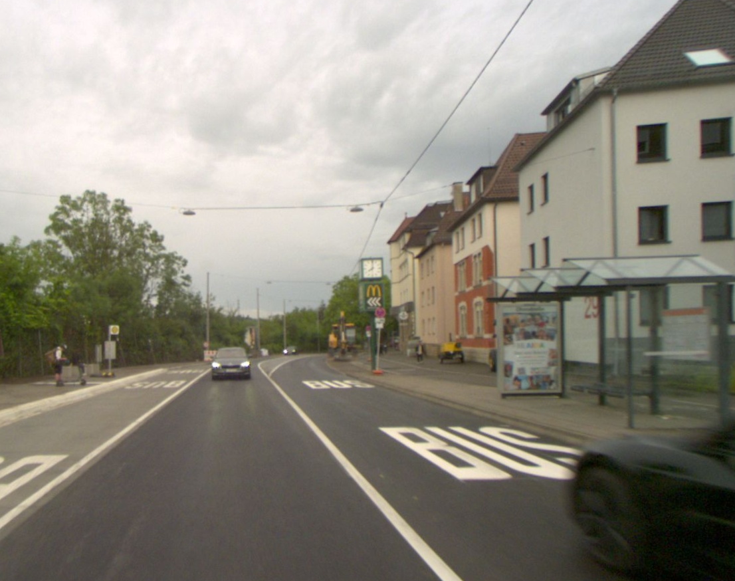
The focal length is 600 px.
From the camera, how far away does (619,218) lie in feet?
80.3

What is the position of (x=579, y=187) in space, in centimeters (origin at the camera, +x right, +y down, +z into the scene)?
(752, -380, 2694)

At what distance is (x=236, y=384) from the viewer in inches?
959

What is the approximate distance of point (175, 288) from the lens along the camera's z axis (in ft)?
184

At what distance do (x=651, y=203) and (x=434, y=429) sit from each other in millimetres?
16236

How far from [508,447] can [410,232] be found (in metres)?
67.3

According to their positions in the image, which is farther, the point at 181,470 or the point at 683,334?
the point at 683,334

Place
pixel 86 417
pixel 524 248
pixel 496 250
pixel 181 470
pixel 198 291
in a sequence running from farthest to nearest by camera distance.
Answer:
pixel 198 291 → pixel 496 250 → pixel 524 248 → pixel 86 417 → pixel 181 470

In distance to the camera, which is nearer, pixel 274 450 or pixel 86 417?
pixel 274 450

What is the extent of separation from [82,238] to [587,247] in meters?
35.3

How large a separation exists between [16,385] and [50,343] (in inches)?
352

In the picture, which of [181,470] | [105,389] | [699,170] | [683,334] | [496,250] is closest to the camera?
[181,470]

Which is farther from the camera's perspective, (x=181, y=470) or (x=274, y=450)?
(x=274, y=450)

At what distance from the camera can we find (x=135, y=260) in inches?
1798

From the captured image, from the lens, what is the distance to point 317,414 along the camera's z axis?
13884 millimetres

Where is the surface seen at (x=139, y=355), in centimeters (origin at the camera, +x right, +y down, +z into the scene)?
(-1797, 499, 4478)

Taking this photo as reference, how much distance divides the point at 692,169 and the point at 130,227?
35534 mm

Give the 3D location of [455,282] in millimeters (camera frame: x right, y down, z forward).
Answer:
(6614, -542, 56342)

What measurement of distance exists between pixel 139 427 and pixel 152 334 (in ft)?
127

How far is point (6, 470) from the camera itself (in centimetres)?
713

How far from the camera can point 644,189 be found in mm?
24692

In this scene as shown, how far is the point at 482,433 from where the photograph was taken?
11.3 meters

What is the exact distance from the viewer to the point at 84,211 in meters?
44.0
